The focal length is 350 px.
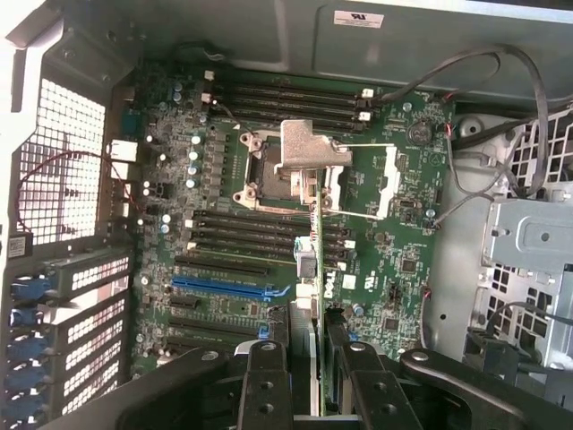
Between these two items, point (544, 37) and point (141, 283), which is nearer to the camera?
point (544, 37)

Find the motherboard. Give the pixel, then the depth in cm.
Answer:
[269, 269], 33.7 cm

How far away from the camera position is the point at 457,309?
34.8 cm

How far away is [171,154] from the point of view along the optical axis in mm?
337

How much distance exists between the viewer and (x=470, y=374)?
92mm

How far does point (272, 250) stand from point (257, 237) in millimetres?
19

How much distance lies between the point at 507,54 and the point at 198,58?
246mm

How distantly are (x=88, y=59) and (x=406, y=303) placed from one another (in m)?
0.330

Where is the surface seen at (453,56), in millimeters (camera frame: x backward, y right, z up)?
(-239, 115, 111)

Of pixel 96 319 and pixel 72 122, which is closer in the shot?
pixel 72 122

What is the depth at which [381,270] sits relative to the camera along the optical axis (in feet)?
1.097

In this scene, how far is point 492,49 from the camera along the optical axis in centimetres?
22.4

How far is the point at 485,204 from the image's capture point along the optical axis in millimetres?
339

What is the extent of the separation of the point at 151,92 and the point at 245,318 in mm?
235

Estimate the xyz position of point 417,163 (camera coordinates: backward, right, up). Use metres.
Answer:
(-0.327, 0.123, 0.052)

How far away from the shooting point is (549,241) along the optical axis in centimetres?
24.9

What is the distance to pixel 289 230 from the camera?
333 millimetres

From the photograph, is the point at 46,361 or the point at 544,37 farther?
the point at 46,361
